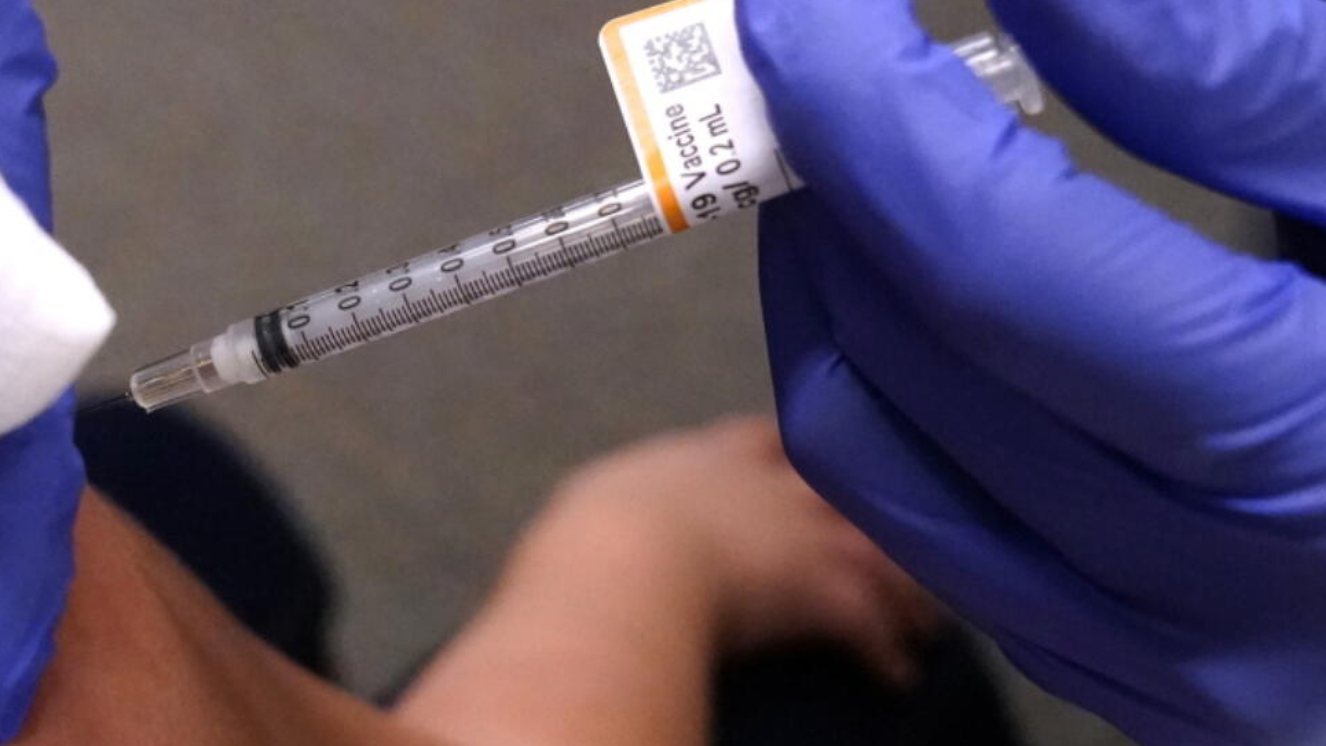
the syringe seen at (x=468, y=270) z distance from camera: 0.212 meters
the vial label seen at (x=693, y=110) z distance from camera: 0.183 meters
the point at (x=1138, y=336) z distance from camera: 0.170 meters
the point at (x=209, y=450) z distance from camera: 0.273 meters
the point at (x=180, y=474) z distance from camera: 0.267 meters
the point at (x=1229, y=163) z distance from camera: 0.182 meters
